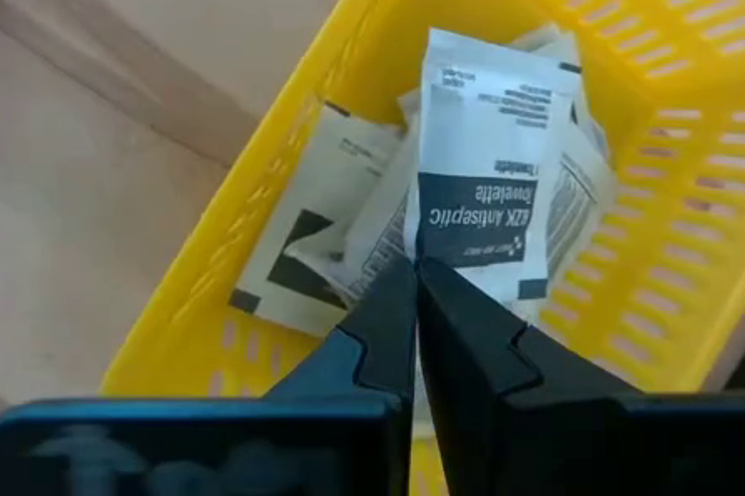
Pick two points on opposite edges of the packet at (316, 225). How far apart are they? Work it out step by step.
Actual span ~ 5.6 cm
Endpoints: (281, 323), (356, 117)
Apparent span = sqrt((356 - 281)**2 + (323 - 117)**2) = 219 px
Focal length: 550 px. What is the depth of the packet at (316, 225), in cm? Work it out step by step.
Distance from the camera = focal length * actual span / apparent span = 550 * 5.6 / 219 = 14.1 cm
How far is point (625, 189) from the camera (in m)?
0.167
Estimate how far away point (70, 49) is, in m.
0.139
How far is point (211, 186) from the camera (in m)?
0.150
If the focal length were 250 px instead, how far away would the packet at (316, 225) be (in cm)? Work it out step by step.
Distance from the camera = focal length * actual span / apparent span = 250 * 5.6 / 219 = 6.4 cm
